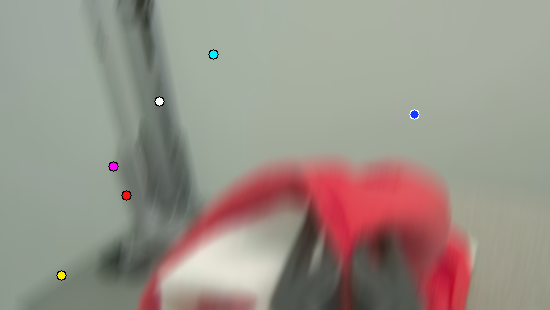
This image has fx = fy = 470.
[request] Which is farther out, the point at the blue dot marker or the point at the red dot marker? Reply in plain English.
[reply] The point at the red dot marker is more distant.
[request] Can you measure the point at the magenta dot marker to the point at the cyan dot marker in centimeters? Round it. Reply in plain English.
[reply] Close to 29 cm.
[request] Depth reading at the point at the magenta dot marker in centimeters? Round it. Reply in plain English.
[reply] Around 93 cm.
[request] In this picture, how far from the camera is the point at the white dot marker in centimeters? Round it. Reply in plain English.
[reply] Looks like 100 cm.
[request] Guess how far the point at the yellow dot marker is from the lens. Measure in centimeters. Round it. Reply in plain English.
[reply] I'd say 86 cm.
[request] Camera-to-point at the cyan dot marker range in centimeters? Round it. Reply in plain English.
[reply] 90 cm.
